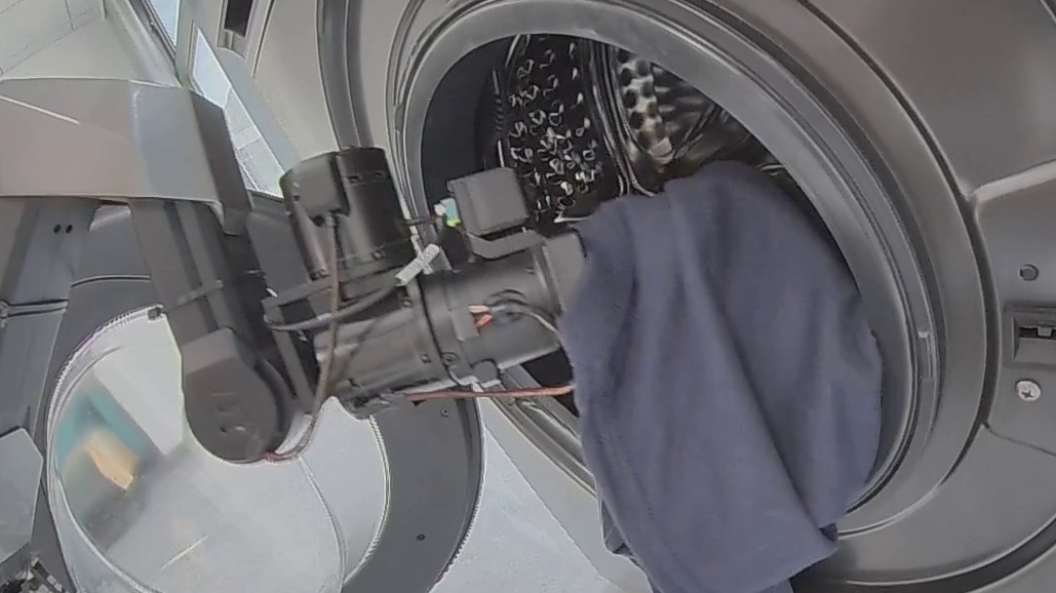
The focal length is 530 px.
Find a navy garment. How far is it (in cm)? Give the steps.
Location: (717, 337)
Edges: (583, 447), (879, 391)
Apparent size = √((879 − 583)² + (447 − 391)²) = 301 px
Physical size ≈ 11.2 cm
Depth = focal length × physical size / apparent size = 530 × 11.2 / 301 = 19.7 cm
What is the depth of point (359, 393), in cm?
24.3
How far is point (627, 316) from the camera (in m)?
0.20
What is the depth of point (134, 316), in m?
0.31
